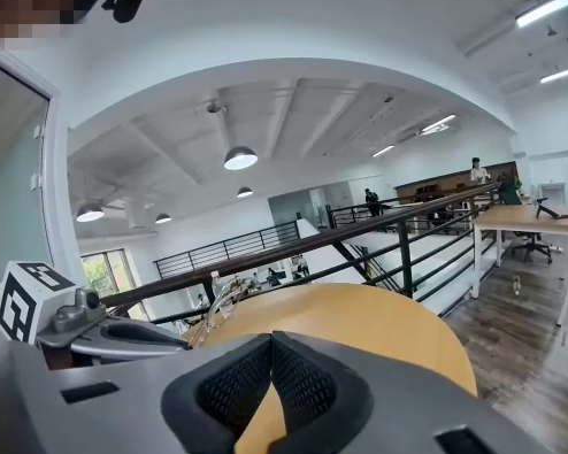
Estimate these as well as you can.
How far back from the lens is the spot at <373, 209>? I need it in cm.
Roughly 522.6 centimetres from the viewpoint.
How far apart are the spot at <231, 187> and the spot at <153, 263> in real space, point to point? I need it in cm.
It comes to 461.7 centimetres.
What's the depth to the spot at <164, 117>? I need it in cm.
270.8 centimetres or so.
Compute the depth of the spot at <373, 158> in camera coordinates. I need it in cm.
About 740.0 centimetres from the camera.
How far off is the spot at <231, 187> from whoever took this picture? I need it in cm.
Somewhere near 652.2 centimetres.
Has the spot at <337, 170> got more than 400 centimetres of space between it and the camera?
yep
